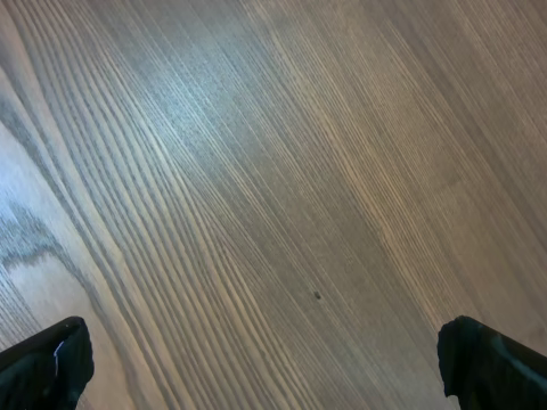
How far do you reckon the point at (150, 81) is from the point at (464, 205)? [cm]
30.2 cm
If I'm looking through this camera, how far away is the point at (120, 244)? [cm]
29.5 cm
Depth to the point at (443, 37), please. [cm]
35.7 cm
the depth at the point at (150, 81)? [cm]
30.8 cm
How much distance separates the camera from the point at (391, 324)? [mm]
325 mm
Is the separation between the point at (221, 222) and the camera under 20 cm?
nope
